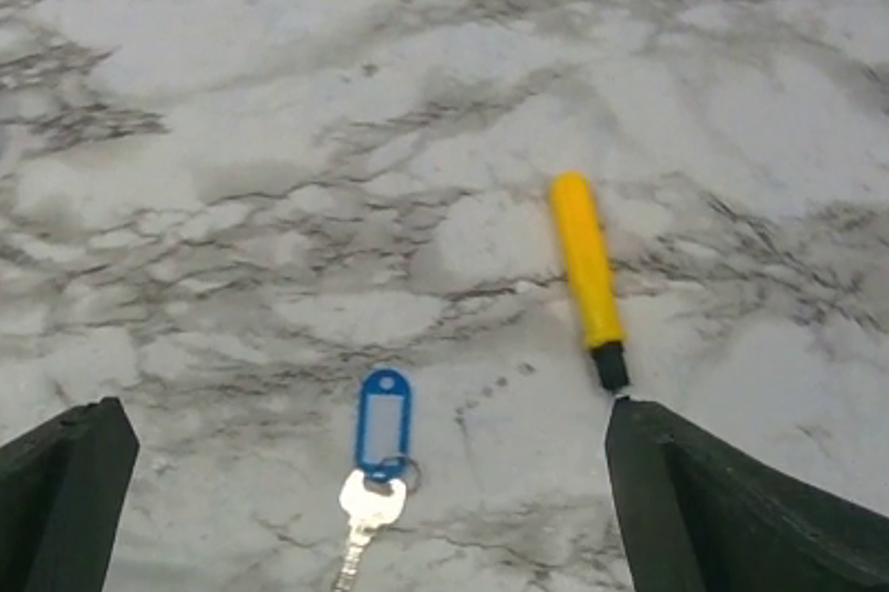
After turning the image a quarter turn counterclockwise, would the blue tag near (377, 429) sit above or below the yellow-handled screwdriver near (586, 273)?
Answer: Below
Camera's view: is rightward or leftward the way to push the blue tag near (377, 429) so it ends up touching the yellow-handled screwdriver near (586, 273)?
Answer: Rightward
